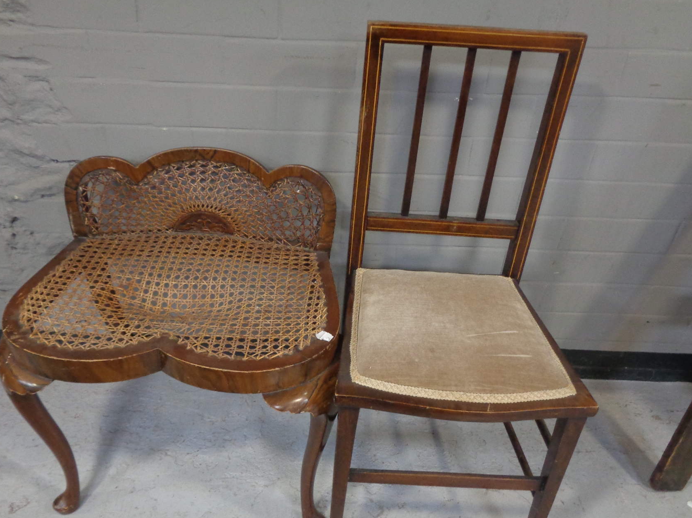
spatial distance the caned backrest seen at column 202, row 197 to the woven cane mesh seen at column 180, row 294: 228 mm
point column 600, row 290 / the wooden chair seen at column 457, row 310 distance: 532 mm
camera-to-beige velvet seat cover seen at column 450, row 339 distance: 958 mm
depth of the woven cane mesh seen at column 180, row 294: 1035 mm
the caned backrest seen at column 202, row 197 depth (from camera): 1171 mm
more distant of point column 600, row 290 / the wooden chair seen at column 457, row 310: point column 600, row 290
